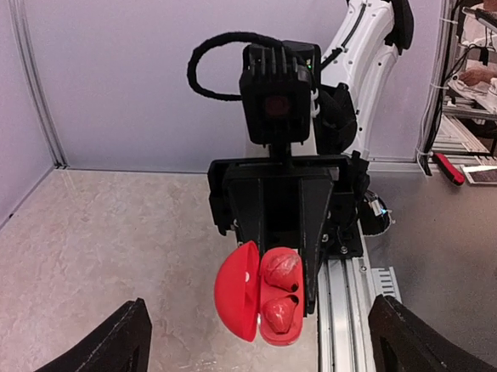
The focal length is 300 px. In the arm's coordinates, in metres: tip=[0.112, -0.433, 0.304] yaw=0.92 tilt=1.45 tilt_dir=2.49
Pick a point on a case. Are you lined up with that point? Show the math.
Case: pixel (239, 294)
Going straight down, the gripper lands: below the picture
Offset right in the picture ≈ -0.008 m
Offset up in the picture ≈ 0.018 m
Picture right, in the arm's axes = (cos(yaw), sin(yaw)) = (cos(0.92), sin(0.92)) = (0.606, 0.796)
Picture up, in the arm's axes = (-sin(yaw), cos(yaw)) = (-0.796, 0.606)
Move = offset right × picture right + offset up × picture up = -0.008 × (0.606, 0.796) + 0.018 × (-0.796, 0.606) = (-0.019, 0.005) m
Target = tip + move = (0.112, -0.433) + (-0.019, 0.005) = (0.093, -0.428) m
Distance to move = √((-0.019)² + 0.005²) = 0.01965 m
Lined up (within 0.02 m)? 0.01965 < 0.02, so yes
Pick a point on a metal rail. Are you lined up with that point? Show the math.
Metal rail: pixel (349, 305)
Going straight down, the gripper lands: below the picture
Offset right in the picture ≈ 0.127 m
Offset up in the picture ≈ 0.168 m
Picture right, in the arm's axes = (cos(yaw), sin(yaw)) = (cos(0.92), sin(0.92)) = (0.606, 0.796)
Picture up, in the arm's axes = (-sin(yaw), cos(yaw)) = (-0.796, 0.606)
Move = offset right × picture right + offset up × picture up = 0.127 × (0.606, 0.796) + 0.168 × (-0.796, 0.606) = (-0.057, 0.203) m
Target = tip + move = (0.112, -0.433) + (-0.057, 0.203) = (0.055, -0.230) m
Distance to move = √((-0.057)² + 0.203²) = 0.211 m
Lined up (within 0.02 m)? 0.211 ≥ 0.02, so no
